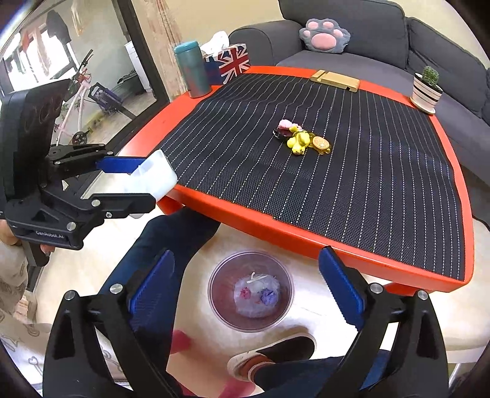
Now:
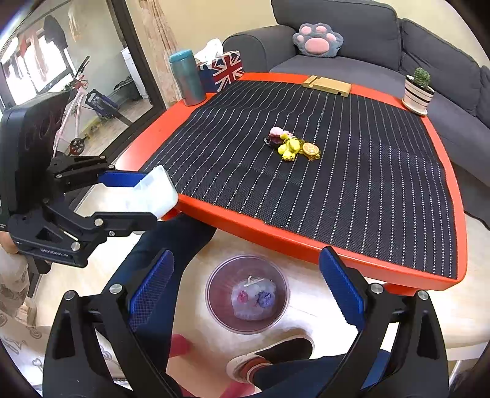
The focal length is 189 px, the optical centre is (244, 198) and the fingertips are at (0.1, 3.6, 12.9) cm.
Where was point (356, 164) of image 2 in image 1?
[367, 160]
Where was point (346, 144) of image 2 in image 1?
[356, 139]
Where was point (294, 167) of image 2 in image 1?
[304, 161]
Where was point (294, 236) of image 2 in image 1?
[303, 232]
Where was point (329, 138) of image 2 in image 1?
[339, 133]
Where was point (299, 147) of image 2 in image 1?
[309, 140]
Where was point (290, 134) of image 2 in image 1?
[300, 127]
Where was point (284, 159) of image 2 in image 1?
[294, 153]
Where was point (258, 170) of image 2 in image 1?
[266, 163]
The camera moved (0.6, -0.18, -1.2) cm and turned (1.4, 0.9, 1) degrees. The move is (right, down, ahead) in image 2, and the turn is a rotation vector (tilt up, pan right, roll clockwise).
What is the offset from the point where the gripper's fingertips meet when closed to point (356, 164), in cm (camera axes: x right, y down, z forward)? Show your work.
In image 1: (367, 160)
Lens distortion: too large to triangulate
Depth by eye ≈ 25.1 cm
Right of the camera ≈ 17.2 cm
Down from the camera ≈ -5.3 cm
Offset = (right, down, depth) - fingertips = (17.2, -5.3, 25.1) - (0.1, 3.6, 12.9) = (17.1, -8.9, 12.2) cm
Between the fingers? no
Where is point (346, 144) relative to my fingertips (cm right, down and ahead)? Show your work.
In image 1: (356, 139)
Lens distortion: too large to triangulate
Depth by eye ≈ 27.8 cm
Right of the camera ≈ 17.2 cm
Down from the camera ≈ -9.2 cm
Offset = (right, down, depth) - fingertips = (17.2, -9.2, 27.8) - (0.1, 3.6, 12.9) = (17.1, -12.8, 14.9) cm
Between the fingers? no
